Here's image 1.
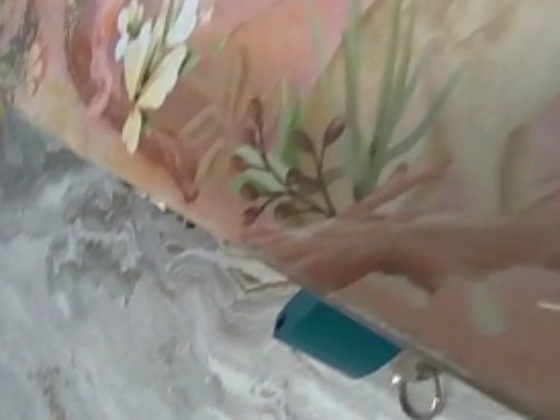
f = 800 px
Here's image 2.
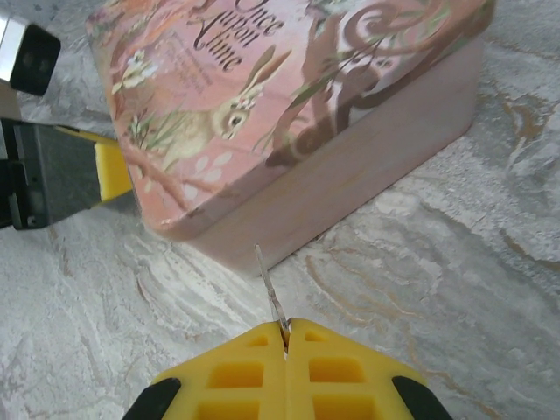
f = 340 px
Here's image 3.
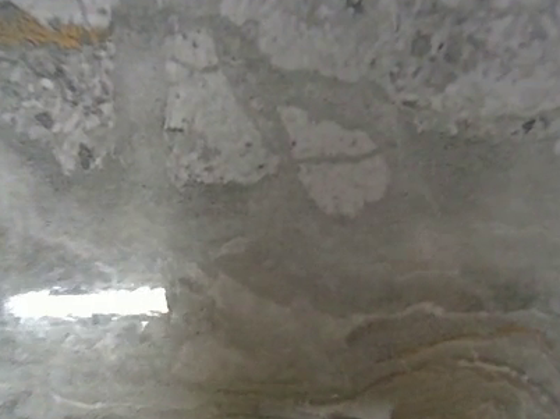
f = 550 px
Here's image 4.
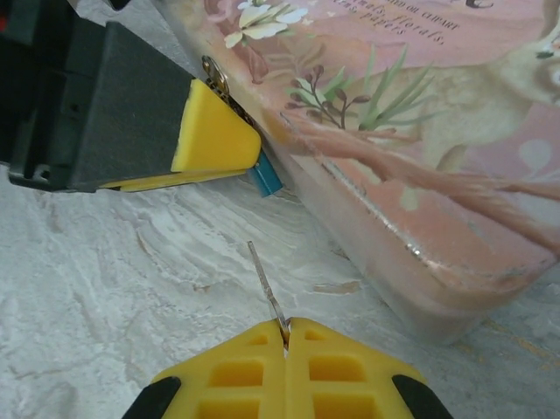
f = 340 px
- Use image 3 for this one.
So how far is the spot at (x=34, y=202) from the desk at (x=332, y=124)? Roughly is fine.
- 4 centimeters
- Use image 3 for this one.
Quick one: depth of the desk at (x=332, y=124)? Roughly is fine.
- 7 centimeters
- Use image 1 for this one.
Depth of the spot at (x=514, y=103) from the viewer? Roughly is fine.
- 8 centimeters
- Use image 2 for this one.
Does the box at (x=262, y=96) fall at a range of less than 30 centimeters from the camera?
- yes
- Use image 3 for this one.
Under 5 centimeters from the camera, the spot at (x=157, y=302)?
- no
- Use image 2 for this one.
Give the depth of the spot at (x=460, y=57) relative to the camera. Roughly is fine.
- 15 centimeters
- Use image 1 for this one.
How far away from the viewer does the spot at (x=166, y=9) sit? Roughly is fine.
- 15 centimeters
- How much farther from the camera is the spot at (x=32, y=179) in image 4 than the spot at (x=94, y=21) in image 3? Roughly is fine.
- 5 centimeters
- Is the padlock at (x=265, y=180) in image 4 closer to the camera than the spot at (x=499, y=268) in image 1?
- no
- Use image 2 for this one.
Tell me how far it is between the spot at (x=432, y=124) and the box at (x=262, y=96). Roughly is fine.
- 9 centimeters
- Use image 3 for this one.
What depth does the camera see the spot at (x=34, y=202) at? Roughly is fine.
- 8 centimeters
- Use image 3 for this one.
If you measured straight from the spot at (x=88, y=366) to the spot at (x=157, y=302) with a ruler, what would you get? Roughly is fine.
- 2 centimeters
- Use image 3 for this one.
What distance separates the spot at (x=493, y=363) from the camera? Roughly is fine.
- 8 centimeters
